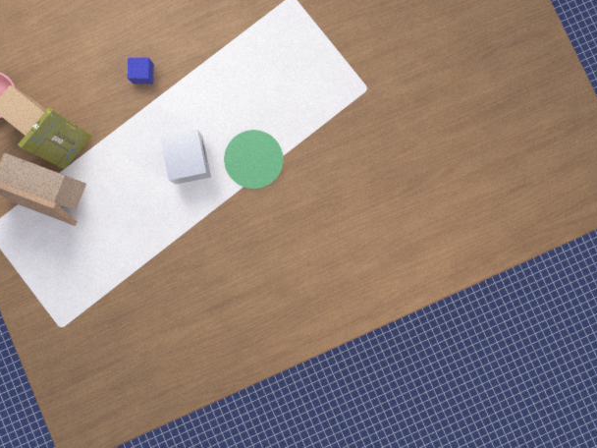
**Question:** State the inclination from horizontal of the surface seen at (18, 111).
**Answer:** 0 deg

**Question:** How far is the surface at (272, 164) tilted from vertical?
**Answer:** 90 deg

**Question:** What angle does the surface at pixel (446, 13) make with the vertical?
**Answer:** 90 deg

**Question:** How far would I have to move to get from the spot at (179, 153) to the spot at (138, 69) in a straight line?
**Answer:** 16.3 centimetres

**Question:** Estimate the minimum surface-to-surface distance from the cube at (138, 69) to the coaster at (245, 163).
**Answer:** 16.5 centimetres

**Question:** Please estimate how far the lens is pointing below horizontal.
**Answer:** 87 deg

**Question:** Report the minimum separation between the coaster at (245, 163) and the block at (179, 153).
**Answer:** 2.6 centimetres

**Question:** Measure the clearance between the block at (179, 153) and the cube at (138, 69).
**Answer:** 10.4 centimetres

